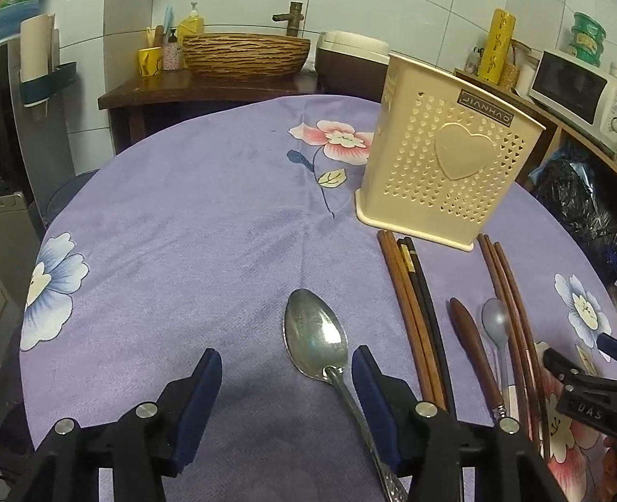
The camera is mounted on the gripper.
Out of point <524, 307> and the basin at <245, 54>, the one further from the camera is the basin at <245, 54>.
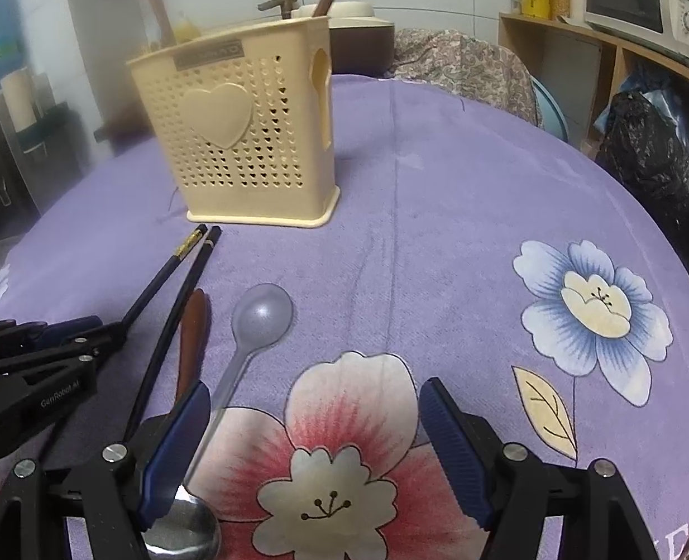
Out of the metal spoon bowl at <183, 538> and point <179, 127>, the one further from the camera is point <179, 127>.
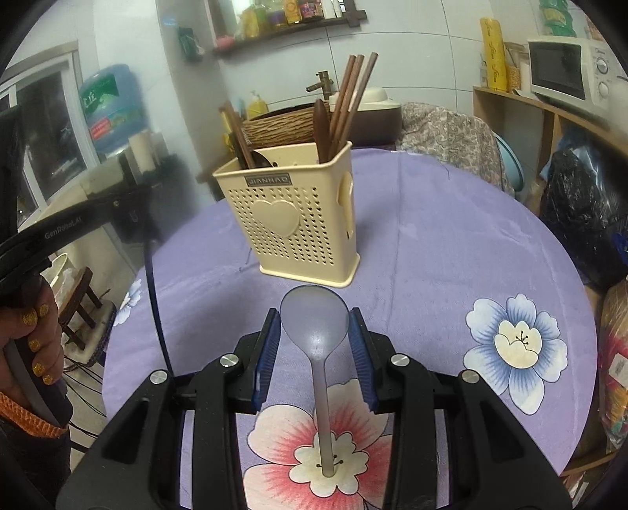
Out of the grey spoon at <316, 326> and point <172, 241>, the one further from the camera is point <172, 241>.
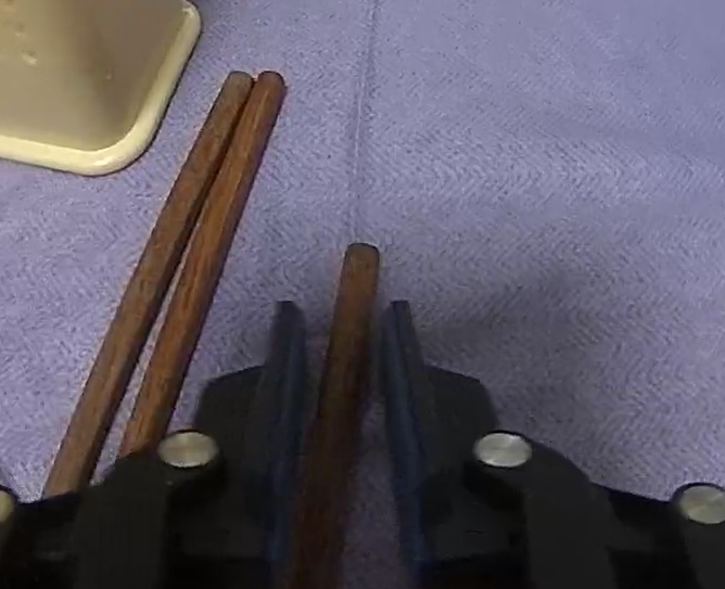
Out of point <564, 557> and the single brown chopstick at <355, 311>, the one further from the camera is the single brown chopstick at <355, 311>.
